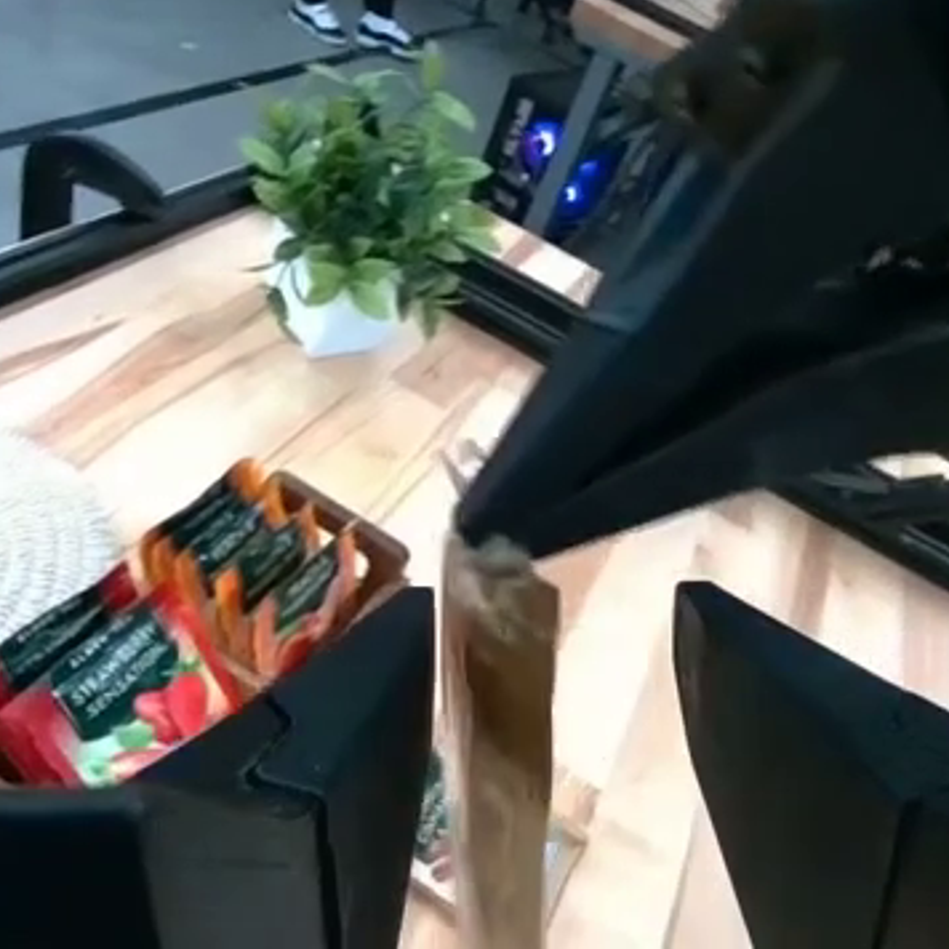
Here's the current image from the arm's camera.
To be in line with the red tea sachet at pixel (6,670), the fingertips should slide 15.5 centimeters to the left.
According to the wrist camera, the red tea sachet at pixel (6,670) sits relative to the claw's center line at 8.9 centimeters down.
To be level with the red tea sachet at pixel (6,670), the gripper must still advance 12.8 centimeters.
